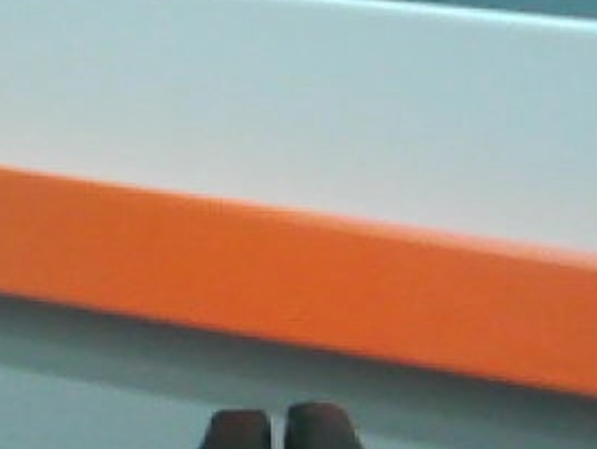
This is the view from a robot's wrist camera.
The distance from the surface at (223, 269) to the surface at (139, 196) is 1.0 inches.
The distance from the surface at (419, 60) to the surface at (131, 390) is 4.1 inches.
The distance from the surface at (201, 201) to the surface at (483, 168) is 2.4 inches.
From the look of it, the surface at (131, 390) is 10.3 inches from the camera.
The image puts the surface at (53, 42) at a depth of 9.9 inches.
The surface at (223, 269) has a depth from the camera of 8.8 inches.
